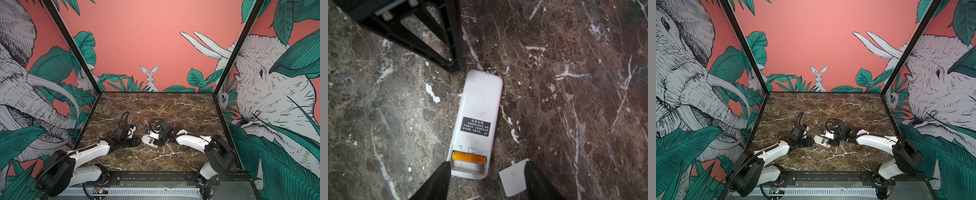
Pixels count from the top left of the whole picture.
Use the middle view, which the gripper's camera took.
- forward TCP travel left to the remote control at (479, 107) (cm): 7.1
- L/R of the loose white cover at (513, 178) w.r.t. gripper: right
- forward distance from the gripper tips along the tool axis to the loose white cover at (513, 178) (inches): 1.4
